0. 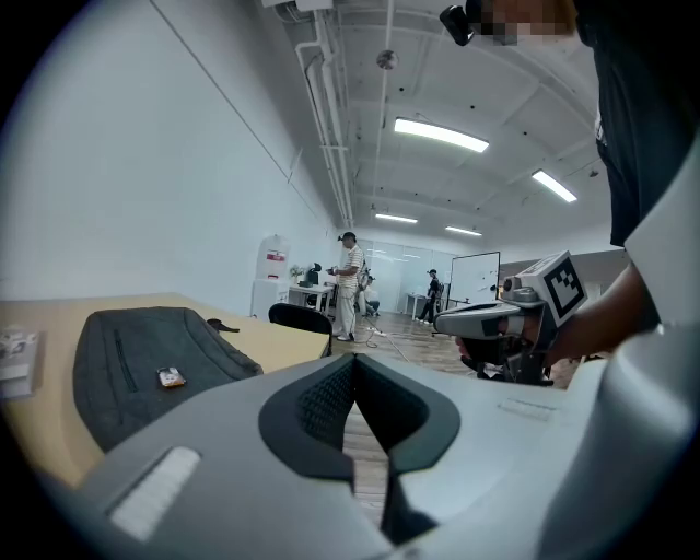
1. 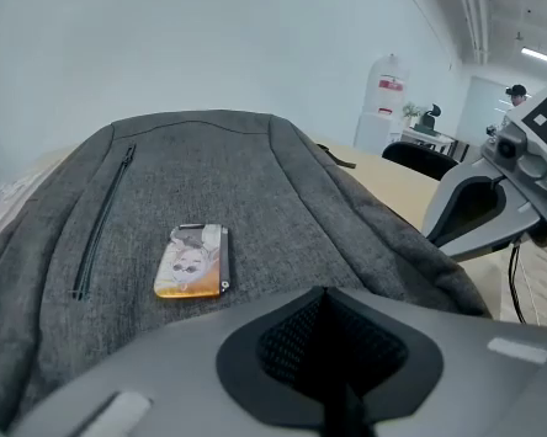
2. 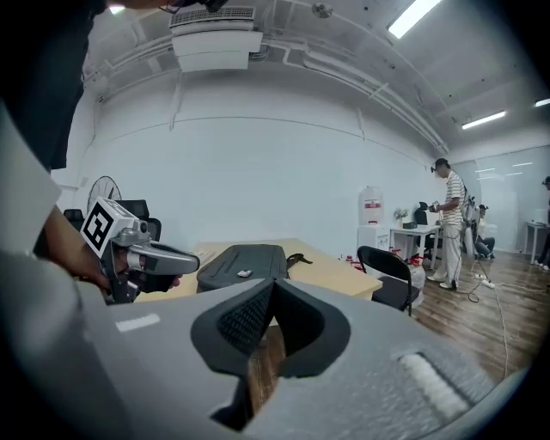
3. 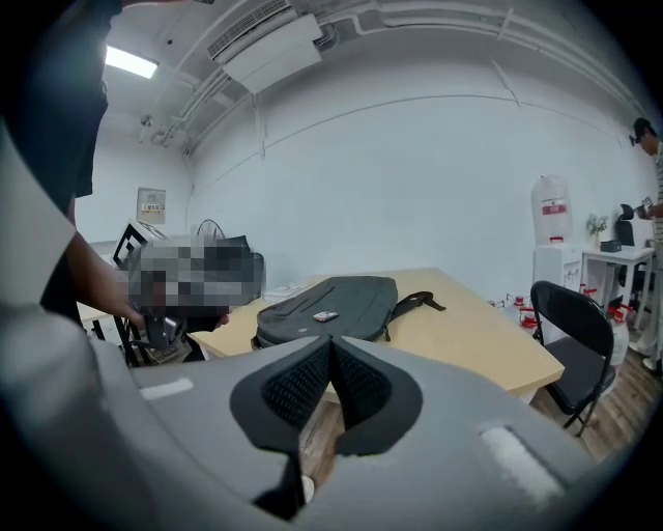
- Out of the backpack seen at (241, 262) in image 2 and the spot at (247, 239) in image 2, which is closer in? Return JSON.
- {"value": "backpack seen at (241, 262) in image 2"}
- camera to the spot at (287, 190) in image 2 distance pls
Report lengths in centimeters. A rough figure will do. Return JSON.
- {"value_cm": 130}
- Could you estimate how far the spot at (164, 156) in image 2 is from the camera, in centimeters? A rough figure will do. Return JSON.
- {"value_cm": 108}
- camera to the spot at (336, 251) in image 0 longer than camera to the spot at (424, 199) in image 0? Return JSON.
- {"value": true}
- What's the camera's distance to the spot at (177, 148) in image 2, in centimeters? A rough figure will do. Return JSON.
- {"value_cm": 111}
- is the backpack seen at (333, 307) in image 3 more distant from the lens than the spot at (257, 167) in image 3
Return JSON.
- {"value": false}
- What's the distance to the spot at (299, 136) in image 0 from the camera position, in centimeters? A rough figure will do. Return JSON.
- {"value_cm": 172}
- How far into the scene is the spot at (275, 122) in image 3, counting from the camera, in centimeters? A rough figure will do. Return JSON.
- {"value_cm": 129}
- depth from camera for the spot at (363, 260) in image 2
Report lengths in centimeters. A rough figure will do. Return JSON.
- {"value_cm": 84}
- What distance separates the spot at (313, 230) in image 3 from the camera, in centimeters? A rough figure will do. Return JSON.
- {"value_cm": 128}
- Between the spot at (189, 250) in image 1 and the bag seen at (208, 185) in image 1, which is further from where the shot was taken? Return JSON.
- {"value": "bag seen at (208, 185) in image 1"}
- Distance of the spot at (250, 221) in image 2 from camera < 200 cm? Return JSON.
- {"value": true}
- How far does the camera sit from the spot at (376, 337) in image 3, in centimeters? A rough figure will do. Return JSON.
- {"value_cm": 30}
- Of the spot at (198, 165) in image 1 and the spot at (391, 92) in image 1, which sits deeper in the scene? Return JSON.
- {"value": "spot at (391, 92) in image 1"}
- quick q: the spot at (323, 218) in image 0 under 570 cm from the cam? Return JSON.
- {"value": true}
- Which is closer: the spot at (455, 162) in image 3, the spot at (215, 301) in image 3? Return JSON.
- {"value": "spot at (215, 301) in image 3"}
